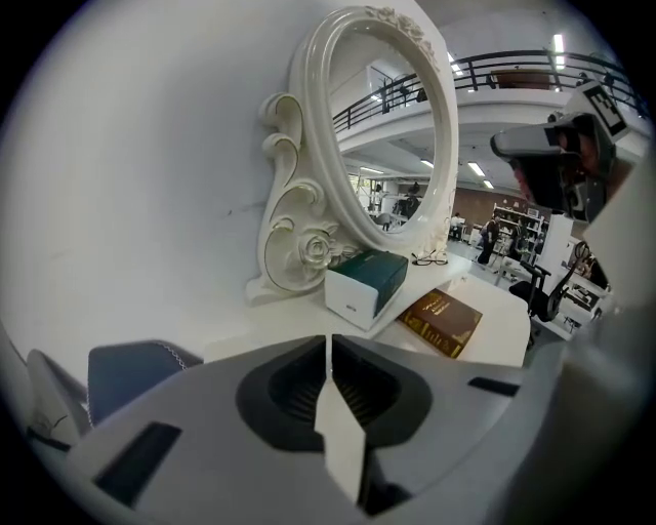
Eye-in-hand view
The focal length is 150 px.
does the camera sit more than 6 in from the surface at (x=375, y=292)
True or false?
True
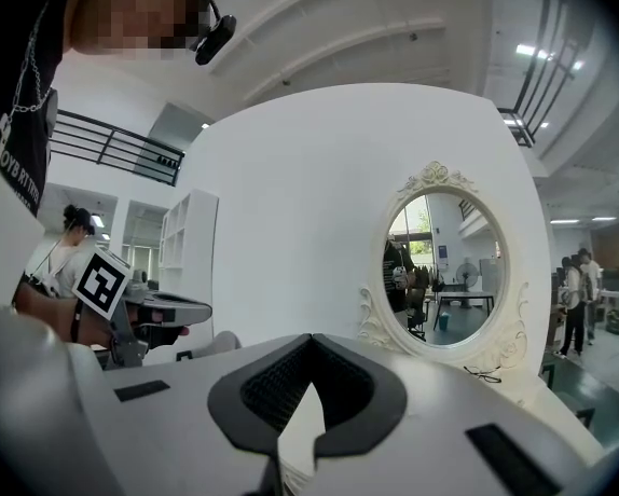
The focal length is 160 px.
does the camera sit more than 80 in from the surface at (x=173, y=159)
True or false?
True
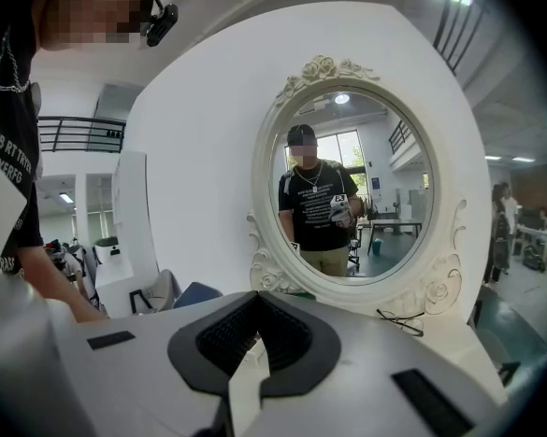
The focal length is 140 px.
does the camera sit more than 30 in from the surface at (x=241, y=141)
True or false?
False
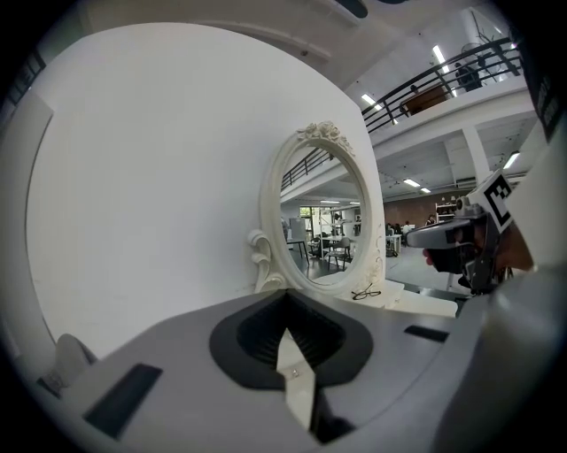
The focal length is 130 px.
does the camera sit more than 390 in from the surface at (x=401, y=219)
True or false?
False
